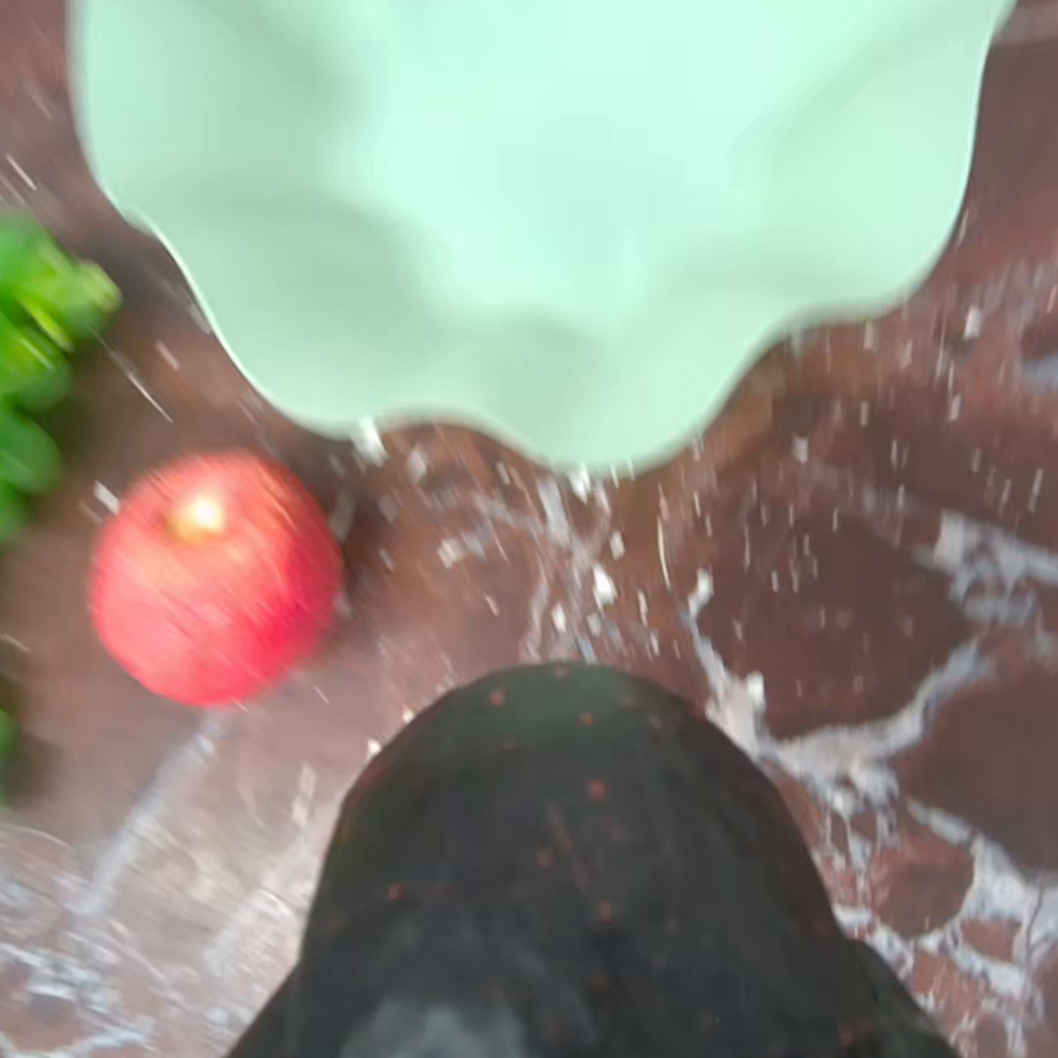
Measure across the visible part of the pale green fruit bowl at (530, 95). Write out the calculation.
True span ≈ 21.0 cm
Opposite edges: (83, 140), (972, 140)
Span in pixels = 972 - 83 = 889 px
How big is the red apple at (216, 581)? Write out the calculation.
True span ≈ 5.8 cm
Opposite edges: (137, 482), (287, 671)
Span in pixels = √((287 - 137)² + (671 - 482)²) = 241 px
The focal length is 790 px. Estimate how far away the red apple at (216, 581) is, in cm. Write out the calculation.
Depth = focal length × true span / span in pixels = 790 × 5.8 / 241 = 19.0 cm
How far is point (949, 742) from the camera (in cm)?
21.9
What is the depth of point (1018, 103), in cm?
24.2
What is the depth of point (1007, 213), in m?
0.237
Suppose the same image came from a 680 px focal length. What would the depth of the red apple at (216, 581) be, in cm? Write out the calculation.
Depth = focal length × true span / span in pixels = 680 × 5.8 / 241 = 16.4 cm
